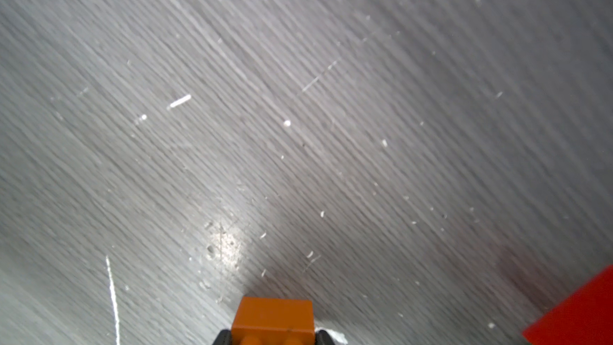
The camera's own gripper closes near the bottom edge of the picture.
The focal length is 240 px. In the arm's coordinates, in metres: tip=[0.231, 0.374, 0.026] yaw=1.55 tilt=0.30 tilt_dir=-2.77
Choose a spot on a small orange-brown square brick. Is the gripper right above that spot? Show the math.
Small orange-brown square brick: pixel (273, 322)
Going straight down, the gripper lands at: (278, 340)
Offset right in the image: about -0.002 m
Offset up in the image: about 0.011 m
Image right, in the arm's axes = (cos(yaw), sin(yaw)) = (cos(1.55), sin(1.55)) = (0.021, 1.000)
Image up, in the arm's axes = (-sin(yaw), cos(yaw)) = (-1.000, 0.021)
Move = offset right * image right + offset up * image up = -0.002 * (0.021, 1.000) + 0.011 * (-1.000, 0.021) = (-0.011, -0.002) m
Target = tip + move = (0.231, 0.374) + (-0.011, -0.002) = (0.220, 0.372) m
Length of the move = sqrt((-0.011)^2 + (-0.002)^2) = 0.011 m
Lined up (within 0.02 m)? 0.011 < 0.02, so yes
